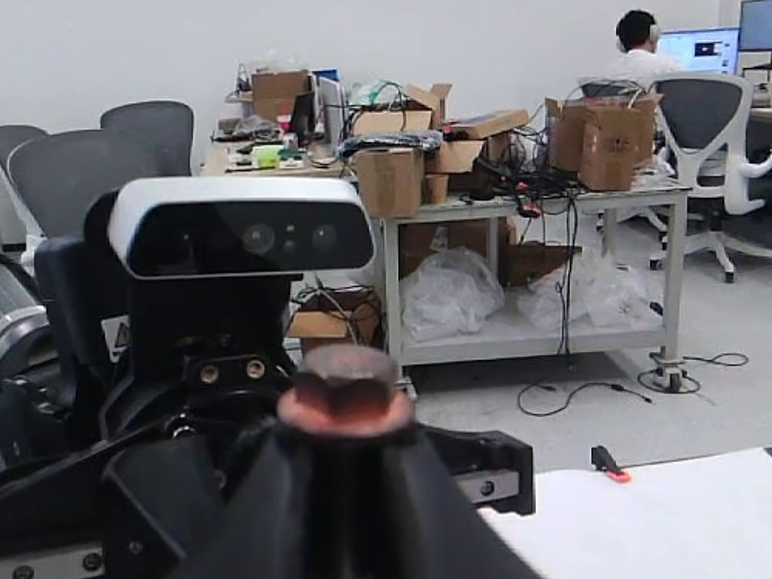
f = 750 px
compared to the bolt near <25, 573>, the box near <391, 172> is more to the right in this shot.
In image terms, the vertical direction the bolt near <25, 573> must move to reach the box near <391, 172> is up.
Pushing the bolt near <25, 573> to the box near <391, 172> moves it, in depth from the camera, farther
